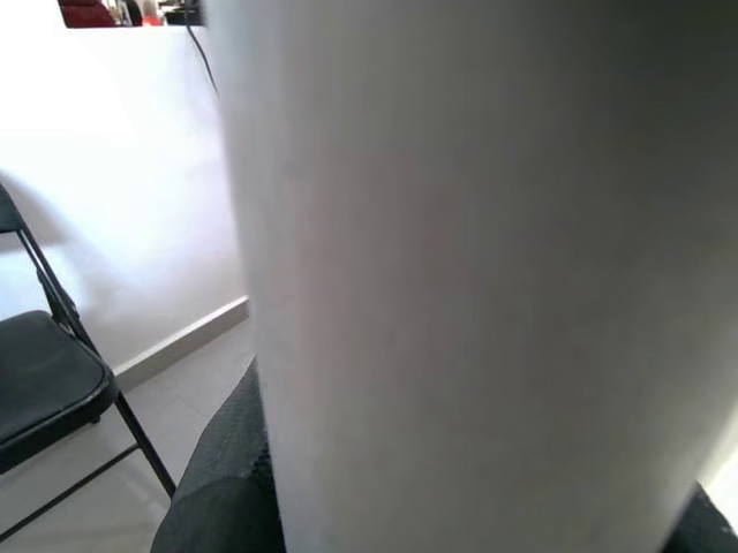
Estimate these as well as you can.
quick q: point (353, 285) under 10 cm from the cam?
Yes.

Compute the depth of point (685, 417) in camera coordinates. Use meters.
0.063

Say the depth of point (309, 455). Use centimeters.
6.4

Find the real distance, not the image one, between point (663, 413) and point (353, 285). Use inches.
1.8

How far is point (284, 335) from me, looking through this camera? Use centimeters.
6.0

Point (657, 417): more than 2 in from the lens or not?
Yes.

